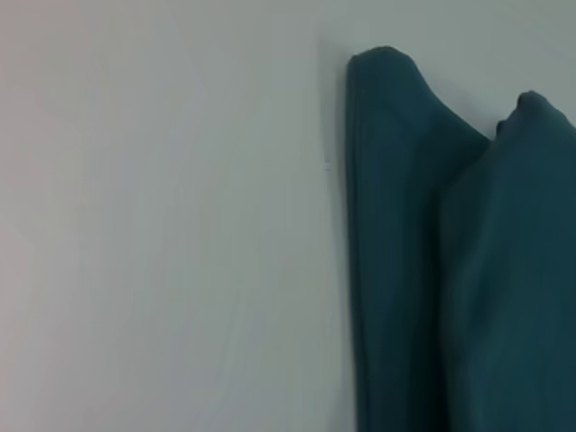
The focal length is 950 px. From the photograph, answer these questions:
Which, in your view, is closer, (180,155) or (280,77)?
(180,155)

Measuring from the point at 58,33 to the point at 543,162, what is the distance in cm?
17.9

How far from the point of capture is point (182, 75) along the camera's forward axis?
9.70 inches

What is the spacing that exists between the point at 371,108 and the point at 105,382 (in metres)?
0.139

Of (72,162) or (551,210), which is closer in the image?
(72,162)

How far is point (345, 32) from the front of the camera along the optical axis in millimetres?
309

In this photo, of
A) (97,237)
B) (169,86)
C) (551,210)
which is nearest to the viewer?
(97,237)

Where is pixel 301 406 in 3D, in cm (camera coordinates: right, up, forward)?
(0.3, -4.3, 21.4)

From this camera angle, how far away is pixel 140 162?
0.221 meters

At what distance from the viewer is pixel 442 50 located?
34.6 cm

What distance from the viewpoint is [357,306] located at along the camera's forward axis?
0.799 feet

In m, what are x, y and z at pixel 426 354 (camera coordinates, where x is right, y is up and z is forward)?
(0.036, -0.037, 0.248)

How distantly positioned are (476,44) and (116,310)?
21.9 cm

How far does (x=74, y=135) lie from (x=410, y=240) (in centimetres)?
10.2

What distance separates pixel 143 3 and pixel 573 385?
6.32 inches

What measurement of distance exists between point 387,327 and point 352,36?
0.110m

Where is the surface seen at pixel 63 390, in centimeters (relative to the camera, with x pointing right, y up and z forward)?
(-4.1, -3.2, 17.8)

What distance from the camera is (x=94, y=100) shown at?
0.730ft

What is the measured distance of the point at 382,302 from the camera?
0.813 ft

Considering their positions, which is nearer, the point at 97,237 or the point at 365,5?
the point at 97,237

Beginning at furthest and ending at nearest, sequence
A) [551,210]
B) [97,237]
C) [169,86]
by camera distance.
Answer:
[551,210]
[169,86]
[97,237]

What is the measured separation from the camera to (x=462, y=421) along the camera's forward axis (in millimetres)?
238

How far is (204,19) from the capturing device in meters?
0.265
